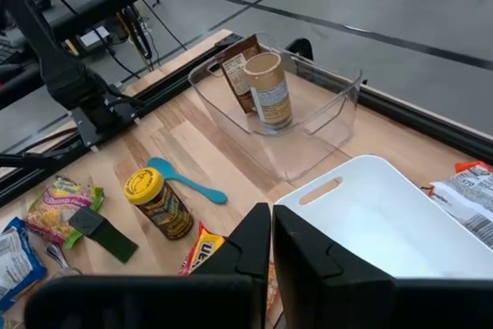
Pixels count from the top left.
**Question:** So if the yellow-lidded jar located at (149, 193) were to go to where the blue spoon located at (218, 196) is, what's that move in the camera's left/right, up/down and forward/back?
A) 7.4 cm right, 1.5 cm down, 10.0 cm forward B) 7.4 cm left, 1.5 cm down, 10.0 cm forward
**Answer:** A) 7.4 cm right, 1.5 cm down, 10.0 cm forward

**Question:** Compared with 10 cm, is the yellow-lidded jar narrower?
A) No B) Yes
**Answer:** B) Yes

